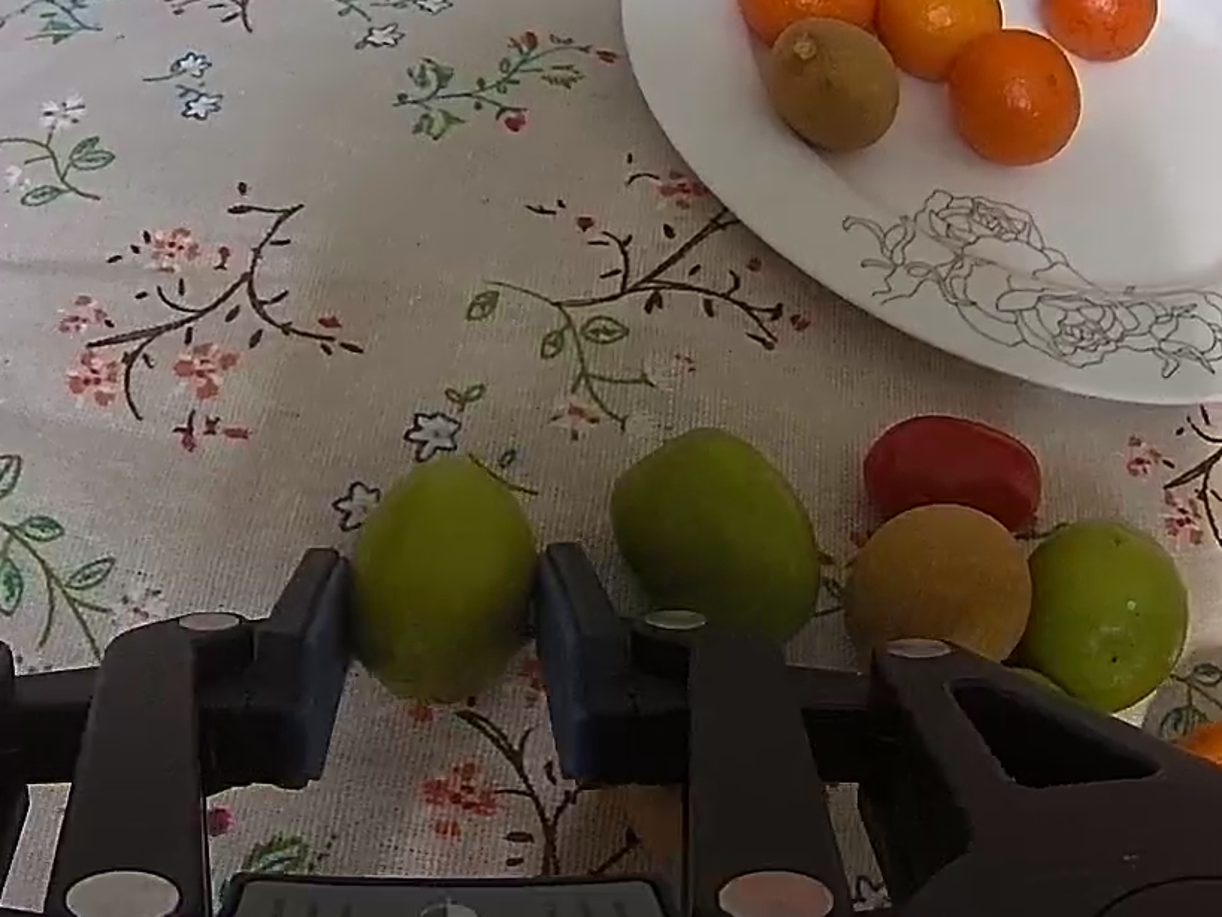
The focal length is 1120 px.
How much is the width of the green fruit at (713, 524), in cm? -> Around 2.6 cm across.
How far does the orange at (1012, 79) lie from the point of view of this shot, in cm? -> Roughly 21.0 cm.
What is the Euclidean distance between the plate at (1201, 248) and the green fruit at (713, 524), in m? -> Roughly 0.149 m in a straight line.
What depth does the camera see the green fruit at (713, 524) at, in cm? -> The camera is 15.3 cm from the green fruit at (713, 524).
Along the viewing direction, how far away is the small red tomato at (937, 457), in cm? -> I'd estimate 16.6 cm.
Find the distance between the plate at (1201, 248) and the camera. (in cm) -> It's roughly 21.0 cm from the lens.
